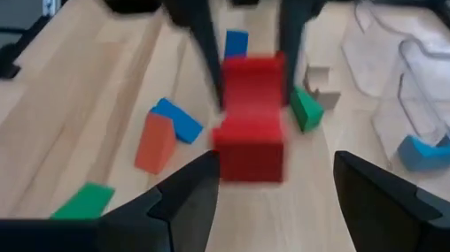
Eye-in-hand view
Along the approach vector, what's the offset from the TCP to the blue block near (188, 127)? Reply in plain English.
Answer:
20.6 centimetres ahead.
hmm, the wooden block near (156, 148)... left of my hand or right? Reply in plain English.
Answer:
Left, no doubt.
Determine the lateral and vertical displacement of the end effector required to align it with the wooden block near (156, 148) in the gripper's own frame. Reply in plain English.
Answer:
You'd move 10.7 centimetres left and 8.4 centimetres down.
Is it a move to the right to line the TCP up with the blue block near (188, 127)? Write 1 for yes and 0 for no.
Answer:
0
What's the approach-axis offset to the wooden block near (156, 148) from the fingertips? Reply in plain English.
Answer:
About 16.6 centimetres, forward only.
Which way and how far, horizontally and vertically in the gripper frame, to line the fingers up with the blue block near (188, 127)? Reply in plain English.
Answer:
You'd move 8.2 centimetres left and 7.8 centimetres down.
